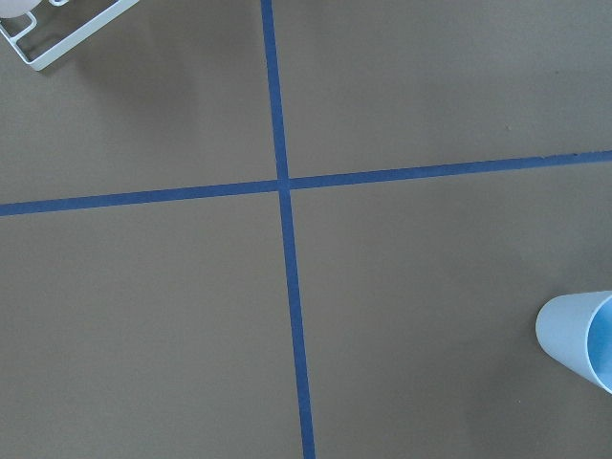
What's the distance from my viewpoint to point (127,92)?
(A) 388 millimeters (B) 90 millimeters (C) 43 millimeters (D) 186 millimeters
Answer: (A) 388 millimeters
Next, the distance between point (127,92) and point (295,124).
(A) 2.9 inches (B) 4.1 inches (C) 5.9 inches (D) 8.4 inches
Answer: (C) 5.9 inches
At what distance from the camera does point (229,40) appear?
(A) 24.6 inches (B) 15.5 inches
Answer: (B) 15.5 inches
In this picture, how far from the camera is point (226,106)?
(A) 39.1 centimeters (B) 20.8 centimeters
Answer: (A) 39.1 centimeters
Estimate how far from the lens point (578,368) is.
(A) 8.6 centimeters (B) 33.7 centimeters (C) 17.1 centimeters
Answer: (B) 33.7 centimeters
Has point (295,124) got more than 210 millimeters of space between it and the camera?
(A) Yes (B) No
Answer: (A) Yes
